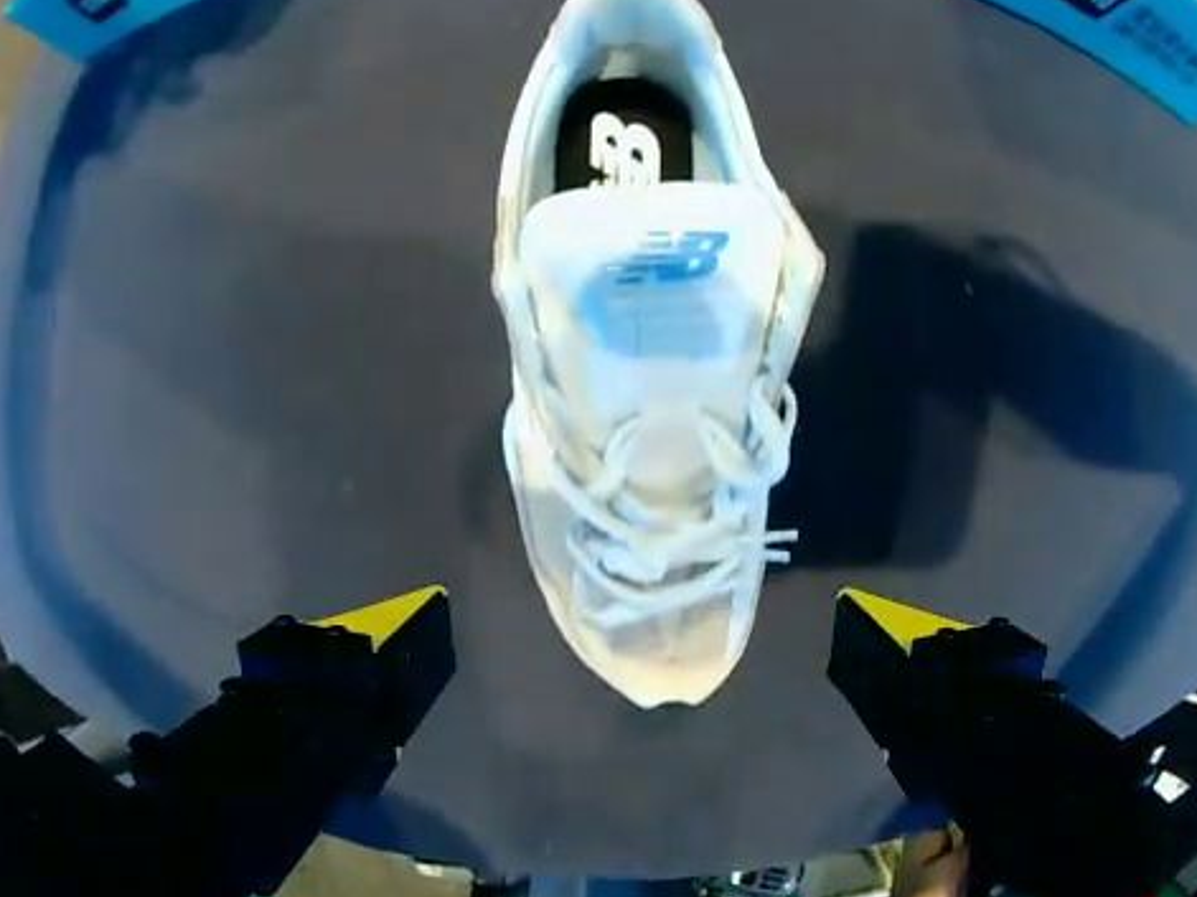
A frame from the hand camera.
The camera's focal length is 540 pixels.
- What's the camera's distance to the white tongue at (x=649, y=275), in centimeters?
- 12.4 centimeters
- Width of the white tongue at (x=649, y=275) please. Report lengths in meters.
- 0.058 meters
